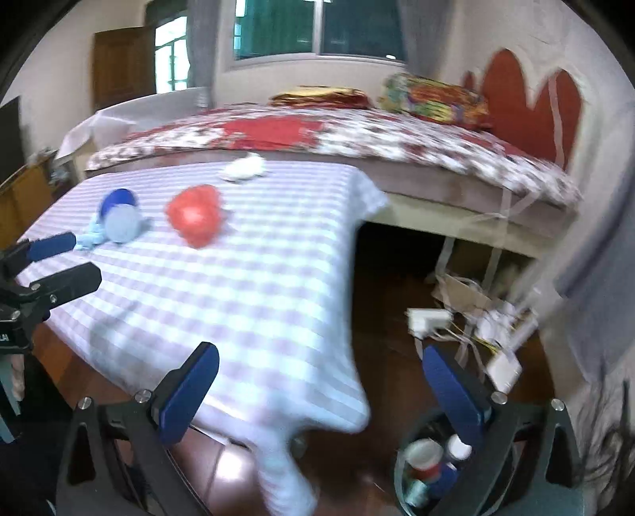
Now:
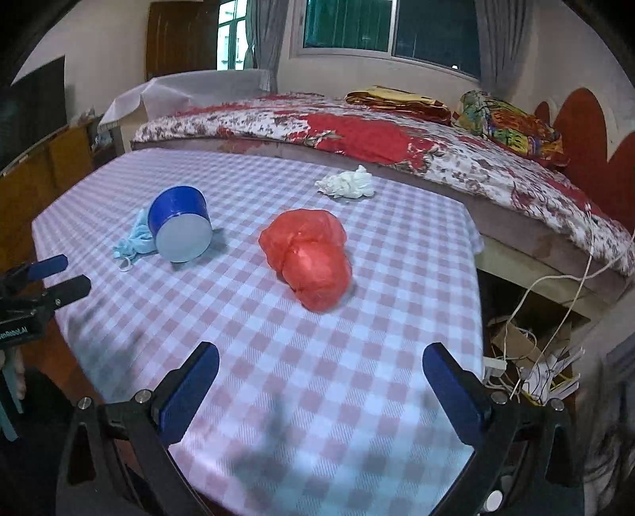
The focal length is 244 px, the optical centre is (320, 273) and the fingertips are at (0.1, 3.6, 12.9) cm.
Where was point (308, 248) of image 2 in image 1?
[189, 207]
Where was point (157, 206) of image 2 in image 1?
[103, 206]
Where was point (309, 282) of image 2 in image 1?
[189, 227]
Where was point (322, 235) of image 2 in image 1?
[200, 198]
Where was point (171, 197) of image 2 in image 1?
[112, 196]
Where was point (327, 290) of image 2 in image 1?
[200, 230]
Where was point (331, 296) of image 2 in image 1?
[204, 234]
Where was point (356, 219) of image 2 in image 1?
[246, 191]
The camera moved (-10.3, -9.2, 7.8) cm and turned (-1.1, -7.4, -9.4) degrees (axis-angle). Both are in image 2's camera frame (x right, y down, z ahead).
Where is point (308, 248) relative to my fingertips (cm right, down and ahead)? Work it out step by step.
Match in image 1: (189, 207)
Lens distortion: too large to triangulate
Estimated depth ≈ 20.7 cm
Right of the camera = (x - centre x) * depth / focal length = (308 - 320) * 20.7 / 244 = -1.0 cm
Down from the camera = (y - centre y) * depth / focal length = (248 - 273) * 20.7 / 244 = -2.1 cm
From the fingertips = (right, down, depth) - fingertips = (-1.0, -2.1, 20.7) - (0.1, 3.6, 12.9) = (-1.1, -5.7, 7.8) cm
Would closing now pinch that exact spot? no
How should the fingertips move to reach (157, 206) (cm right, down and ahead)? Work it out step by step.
Match in image 1: (103, 206)
Lens distortion: too large to triangulate
Estimated depth ≈ 22.1 cm
Right of the camera ≈ -18.2 cm
Down from the camera ≈ -7.6 cm
From the fingertips = (right, down, depth) - fingertips = (-18.2, -7.6, 22.1) - (0.1, 3.6, 12.9) = (-18.3, -11.2, 9.2) cm
Would closing now pinch that exact spot? no
